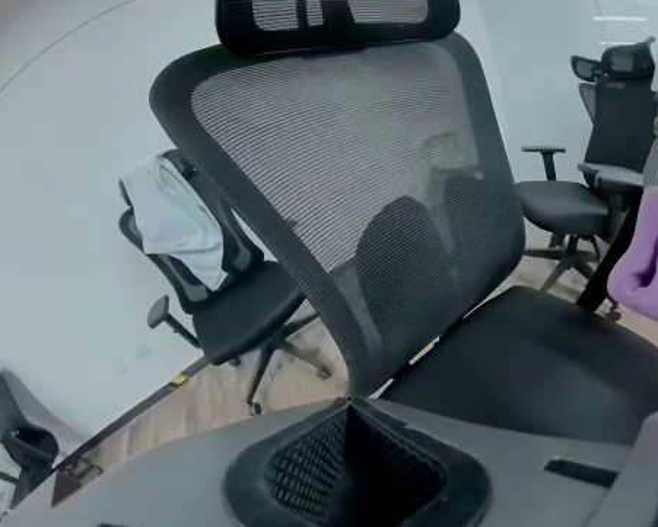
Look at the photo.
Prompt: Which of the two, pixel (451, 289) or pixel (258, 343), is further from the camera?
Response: pixel (258, 343)

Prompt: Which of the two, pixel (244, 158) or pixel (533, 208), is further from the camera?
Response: pixel (533, 208)

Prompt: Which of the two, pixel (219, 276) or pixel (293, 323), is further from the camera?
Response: pixel (293, 323)

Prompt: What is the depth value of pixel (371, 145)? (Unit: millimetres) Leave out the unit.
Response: 263

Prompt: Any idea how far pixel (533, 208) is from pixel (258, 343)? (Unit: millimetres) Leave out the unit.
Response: 1114

